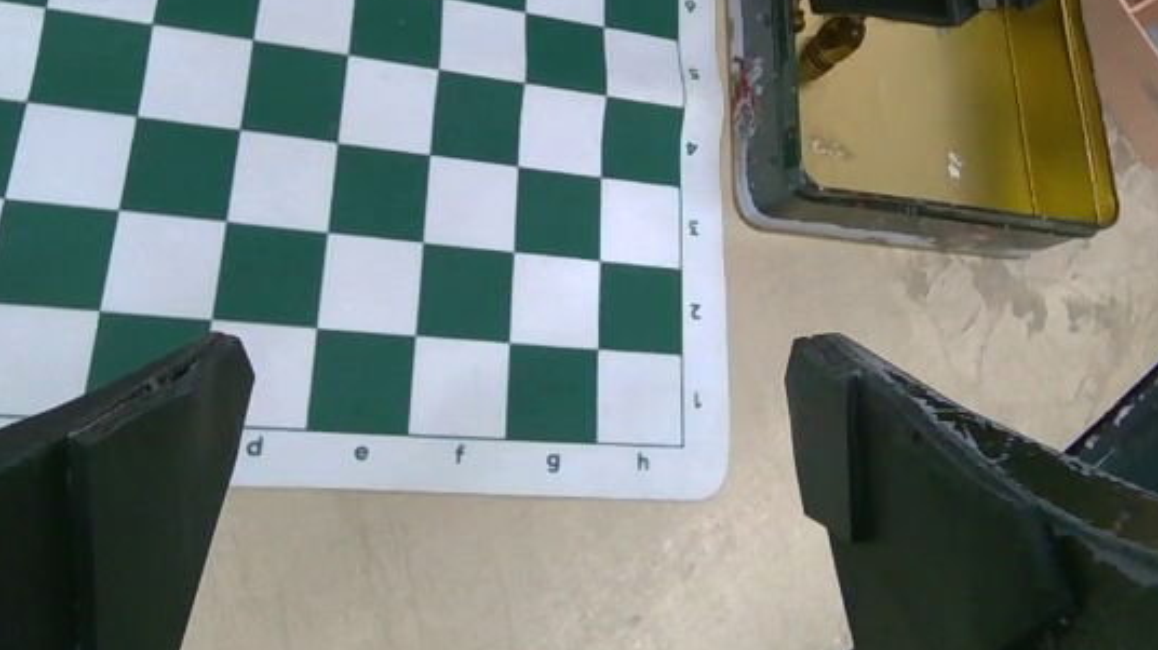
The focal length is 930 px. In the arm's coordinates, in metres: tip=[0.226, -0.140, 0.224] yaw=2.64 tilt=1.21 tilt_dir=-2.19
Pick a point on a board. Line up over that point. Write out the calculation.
Board: pixel (292, 109)
Going straight down, the gripper lands at: (373, 466)
Gap right in the picture ≈ -0.044 m
Gap up in the picture ≈ 0.134 m
Picture right, in the arm's axes = (cos(yaw), sin(yaw)) = (cos(2.64), sin(2.64)) = (-0.877, 0.481)
Picture up, in the arm's axes = (-sin(yaw), cos(yaw)) = (-0.481, -0.877)
Move = gap right × picture right + gap up × picture up = -0.044 × (-0.877, 0.481) + 0.134 × (-0.481, -0.877) = (-0.026, -0.139) m
Goal = tip + move = (0.226, -0.140) + (-0.026, -0.139) = (0.200, -0.279) m
Length of the move = √((-0.026)² + (-0.139)²) = 0.141 m
Lined up to begin with (within 0.02 m)? 0.141 ≥ 0.02, so no
